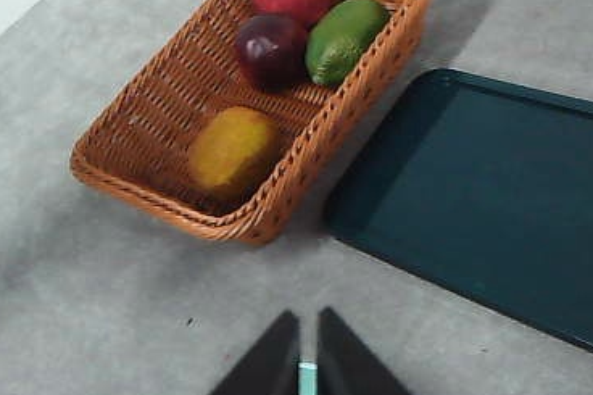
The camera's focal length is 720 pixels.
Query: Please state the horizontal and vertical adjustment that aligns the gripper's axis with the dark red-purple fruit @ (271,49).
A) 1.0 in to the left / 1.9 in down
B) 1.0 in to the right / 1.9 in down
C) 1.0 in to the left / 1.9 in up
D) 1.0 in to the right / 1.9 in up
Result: A)
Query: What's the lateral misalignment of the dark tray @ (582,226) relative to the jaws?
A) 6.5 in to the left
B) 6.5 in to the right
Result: B)
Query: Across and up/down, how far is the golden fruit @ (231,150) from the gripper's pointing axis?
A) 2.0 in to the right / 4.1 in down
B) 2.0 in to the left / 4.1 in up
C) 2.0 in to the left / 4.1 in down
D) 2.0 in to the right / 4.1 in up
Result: C)
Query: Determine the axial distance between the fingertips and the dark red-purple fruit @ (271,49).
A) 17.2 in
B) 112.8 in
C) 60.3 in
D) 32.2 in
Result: A)
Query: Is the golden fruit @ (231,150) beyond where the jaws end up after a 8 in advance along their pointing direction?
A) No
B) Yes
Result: B)
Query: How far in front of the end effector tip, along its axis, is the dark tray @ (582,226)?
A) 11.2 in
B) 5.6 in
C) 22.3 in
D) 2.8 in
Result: A)
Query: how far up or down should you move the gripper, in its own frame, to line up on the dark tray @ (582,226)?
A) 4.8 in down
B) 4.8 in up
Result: A)
